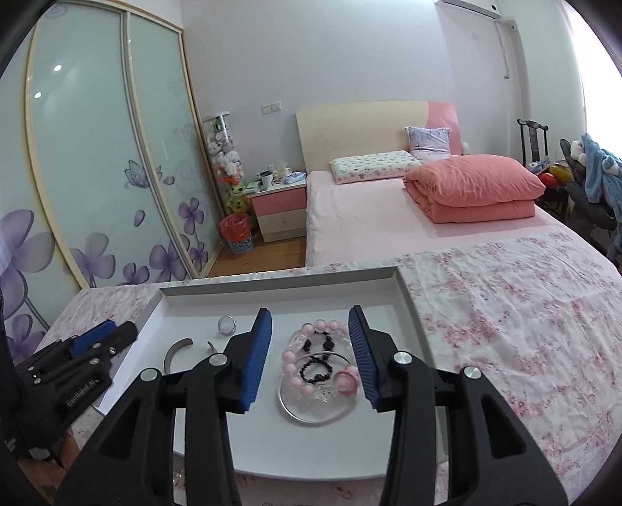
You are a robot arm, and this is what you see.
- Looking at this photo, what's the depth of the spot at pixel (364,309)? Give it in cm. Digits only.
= 25.5
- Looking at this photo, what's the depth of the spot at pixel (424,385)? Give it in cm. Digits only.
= 6.1
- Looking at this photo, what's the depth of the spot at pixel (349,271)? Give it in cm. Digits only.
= 26.8
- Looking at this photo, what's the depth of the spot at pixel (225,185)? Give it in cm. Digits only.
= 196.3
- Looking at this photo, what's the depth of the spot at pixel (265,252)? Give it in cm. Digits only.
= 193.1
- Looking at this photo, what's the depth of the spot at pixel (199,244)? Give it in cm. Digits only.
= 175.2
